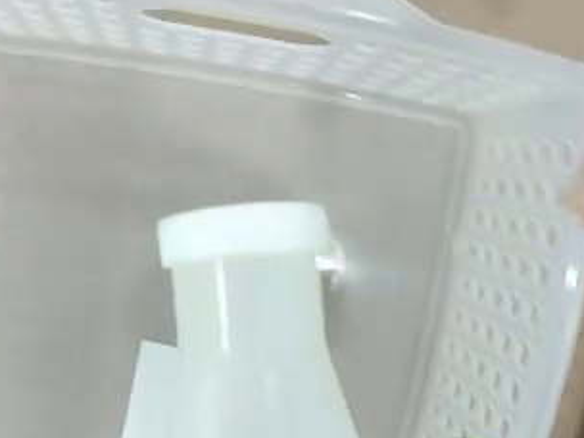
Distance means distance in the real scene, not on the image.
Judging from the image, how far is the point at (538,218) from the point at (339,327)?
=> 0.087 m
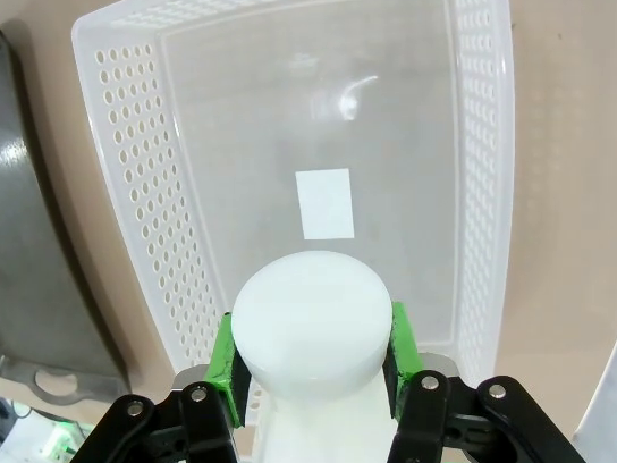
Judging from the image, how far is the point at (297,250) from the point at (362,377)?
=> 0.184 m
